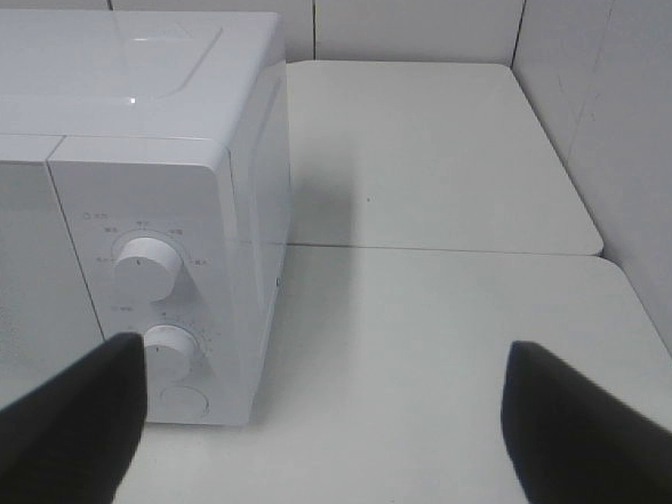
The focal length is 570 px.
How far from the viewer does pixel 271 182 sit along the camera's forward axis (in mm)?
495

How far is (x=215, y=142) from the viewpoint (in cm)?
32.2

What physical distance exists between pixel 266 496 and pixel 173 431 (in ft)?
0.315

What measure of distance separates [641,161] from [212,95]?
44.4cm

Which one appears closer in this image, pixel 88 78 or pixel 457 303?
pixel 88 78

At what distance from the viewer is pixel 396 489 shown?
0.426 metres

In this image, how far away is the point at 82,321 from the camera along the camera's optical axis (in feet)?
1.247

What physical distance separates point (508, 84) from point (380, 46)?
0.237 metres

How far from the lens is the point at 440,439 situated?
0.458 meters

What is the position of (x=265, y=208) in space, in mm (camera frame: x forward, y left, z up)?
(465, 58, 36)

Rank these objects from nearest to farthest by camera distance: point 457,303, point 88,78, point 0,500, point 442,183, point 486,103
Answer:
point 0,500
point 88,78
point 457,303
point 442,183
point 486,103

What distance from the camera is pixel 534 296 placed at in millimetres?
583

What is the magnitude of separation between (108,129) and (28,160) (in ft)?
0.154

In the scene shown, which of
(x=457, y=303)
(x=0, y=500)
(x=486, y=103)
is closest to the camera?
(x=0, y=500)

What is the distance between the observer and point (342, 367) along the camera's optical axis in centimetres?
51.2

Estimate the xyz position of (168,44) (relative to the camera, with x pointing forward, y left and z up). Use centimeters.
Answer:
(44.2, 13.1, 16.3)

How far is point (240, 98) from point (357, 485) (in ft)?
0.943

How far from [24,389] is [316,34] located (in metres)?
0.790

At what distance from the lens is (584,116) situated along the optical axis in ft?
2.373

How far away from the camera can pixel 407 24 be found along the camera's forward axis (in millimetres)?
1004

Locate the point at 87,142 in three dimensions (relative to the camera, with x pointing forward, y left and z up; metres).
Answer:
(0.318, 0.139, 0.062)

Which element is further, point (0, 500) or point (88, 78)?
point (88, 78)
